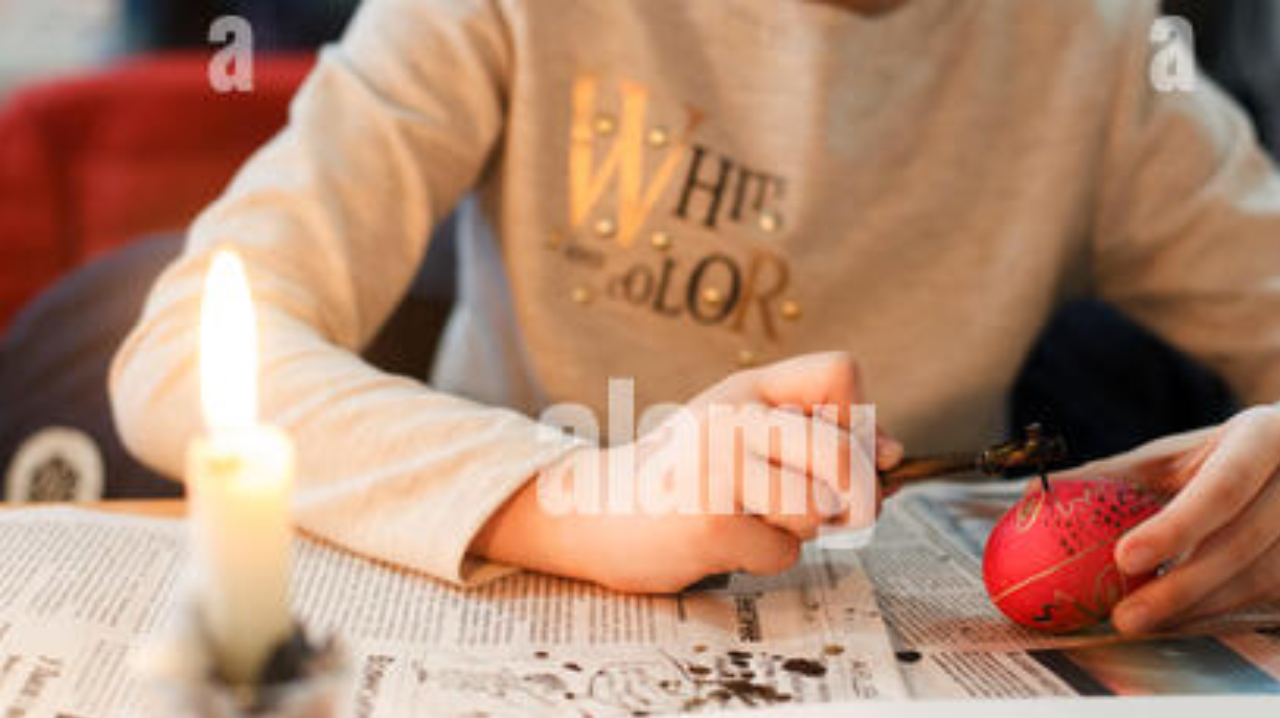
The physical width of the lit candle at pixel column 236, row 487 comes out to 2.2 centimetres.
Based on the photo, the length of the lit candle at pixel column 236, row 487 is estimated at 8.9 centimetres.
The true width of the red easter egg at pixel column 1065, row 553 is 3.9 centimetres.
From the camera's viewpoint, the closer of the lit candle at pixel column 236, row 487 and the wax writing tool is the lit candle.
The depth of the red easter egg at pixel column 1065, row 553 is 61.6 centimetres.
